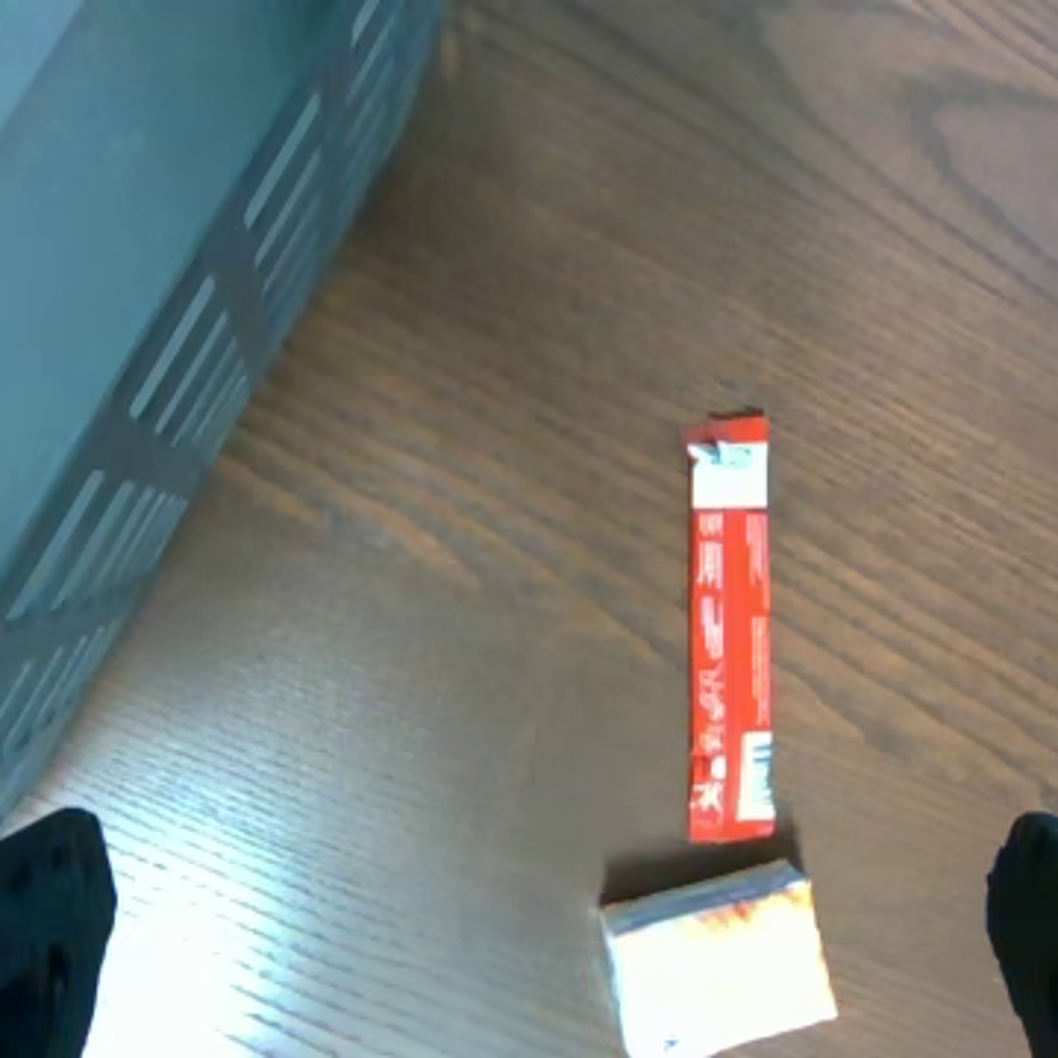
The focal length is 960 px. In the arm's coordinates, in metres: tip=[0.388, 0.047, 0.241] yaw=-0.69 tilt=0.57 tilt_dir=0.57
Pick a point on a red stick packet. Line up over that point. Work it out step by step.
Red stick packet: pixel (727, 445)
Going straight down, the gripper lands at: (401, 679)
Offset right in the image ≈ 0.118 m
Offset up in the image ≈ 0.087 m
Image right, in the arm's axes = (cos(yaw), sin(yaw)) = (cos(-0.69), sin(-0.69)) = (0.771, -0.637)
Image up, in the arm's axes = (-sin(yaw), cos(yaw)) = (0.637, 0.771)
Move = offset right * image right + offset up * image up = 0.118 * (0.771, -0.637) + 0.087 * (0.637, 0.771) = (0.146, -0.008) m
Goal = tip + move = (0.388, 0.047) + (0.146, -0.008) = (0.534, 0.039) m
Length of the move = sqrt(0.146^2 + (-0.008)^2) = 0.146 m
Lined up before moving (within 0.02 m)? 0.146 >= 0.02, so no
